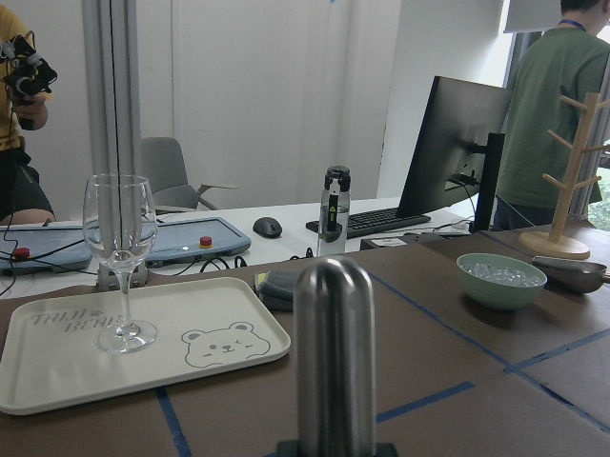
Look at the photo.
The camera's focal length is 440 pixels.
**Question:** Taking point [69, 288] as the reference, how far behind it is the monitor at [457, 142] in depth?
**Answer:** 44.2 centimeters

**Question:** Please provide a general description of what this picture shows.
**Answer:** The picture shows an indoor workspace with a brown tabletop holding a bear-decorated tray with a wine glass, a green bowl and a wooden stand, a shiny metal cylinder in the foreground, and a computer monitor, a keyboard and two people in the background.

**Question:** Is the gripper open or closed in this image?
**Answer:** This cannot be determined, because the gripper's jaws are not clearly visible.

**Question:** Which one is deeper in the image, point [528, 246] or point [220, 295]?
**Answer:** point [528, 246]

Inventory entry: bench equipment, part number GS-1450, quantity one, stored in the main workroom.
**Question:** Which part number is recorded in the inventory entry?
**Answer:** The recorded part number is GS-1450.

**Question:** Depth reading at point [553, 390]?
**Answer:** 50.8 centimeters

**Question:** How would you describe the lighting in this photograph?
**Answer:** The scene is indoors and rather dimly lit, with muted colours.

